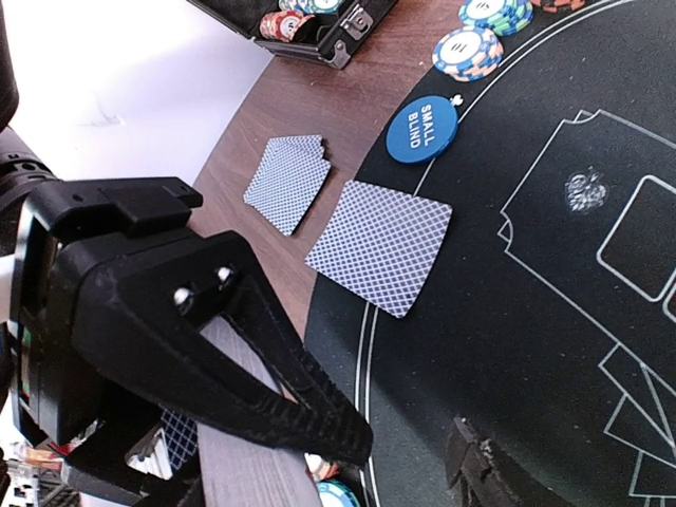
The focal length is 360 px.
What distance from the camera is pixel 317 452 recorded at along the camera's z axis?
0.262 feet

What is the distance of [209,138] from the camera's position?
494 mm

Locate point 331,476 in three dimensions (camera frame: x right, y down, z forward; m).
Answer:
(-0.006, 0.120, 0.165)

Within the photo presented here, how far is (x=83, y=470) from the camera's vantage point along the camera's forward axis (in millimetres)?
75

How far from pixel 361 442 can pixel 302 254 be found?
0.17 meters

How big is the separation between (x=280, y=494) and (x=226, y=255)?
66 mm

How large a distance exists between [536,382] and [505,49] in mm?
187

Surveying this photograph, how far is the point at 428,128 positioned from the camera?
198mm

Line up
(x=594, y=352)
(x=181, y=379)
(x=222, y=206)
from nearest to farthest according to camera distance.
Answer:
(x=181, y=379), (x=594, y=352), (x=222, y=206)

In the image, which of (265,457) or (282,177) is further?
(282,177)

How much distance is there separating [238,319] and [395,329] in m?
0.09

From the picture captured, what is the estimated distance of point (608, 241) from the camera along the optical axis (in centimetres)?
11.9

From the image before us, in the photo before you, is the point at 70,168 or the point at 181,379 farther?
the point at 70,168

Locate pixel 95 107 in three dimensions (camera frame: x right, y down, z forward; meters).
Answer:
(-0.345, -0.200, 0.389)

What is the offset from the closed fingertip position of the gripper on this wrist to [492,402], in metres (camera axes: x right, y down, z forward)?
(0.061, 0.009, 0.040)

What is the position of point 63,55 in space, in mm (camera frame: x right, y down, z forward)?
(-373, -260, 327)

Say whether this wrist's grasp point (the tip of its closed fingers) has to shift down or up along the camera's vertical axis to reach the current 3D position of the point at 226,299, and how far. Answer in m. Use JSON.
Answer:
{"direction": "up", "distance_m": 0.040}

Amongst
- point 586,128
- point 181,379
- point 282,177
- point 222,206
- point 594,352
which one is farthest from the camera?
point 222,206

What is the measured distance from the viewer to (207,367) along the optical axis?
68 mm

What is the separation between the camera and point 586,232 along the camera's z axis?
0.13m

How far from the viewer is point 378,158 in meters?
0.22

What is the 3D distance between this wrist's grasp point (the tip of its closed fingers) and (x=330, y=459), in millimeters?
11

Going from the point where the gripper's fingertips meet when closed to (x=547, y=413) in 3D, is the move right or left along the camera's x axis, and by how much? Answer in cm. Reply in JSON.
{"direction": "right", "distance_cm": 7.9}

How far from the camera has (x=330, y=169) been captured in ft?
0.85

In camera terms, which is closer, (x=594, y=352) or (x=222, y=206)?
(x=594, y=352)

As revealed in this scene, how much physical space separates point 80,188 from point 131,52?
45.8 centimetres

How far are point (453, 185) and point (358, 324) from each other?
90mm
